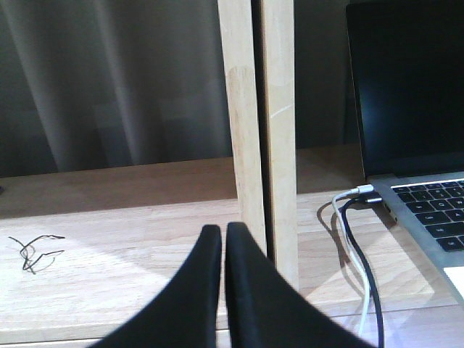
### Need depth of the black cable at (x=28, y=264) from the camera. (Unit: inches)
15.1 in

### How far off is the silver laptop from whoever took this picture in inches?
17.5 in

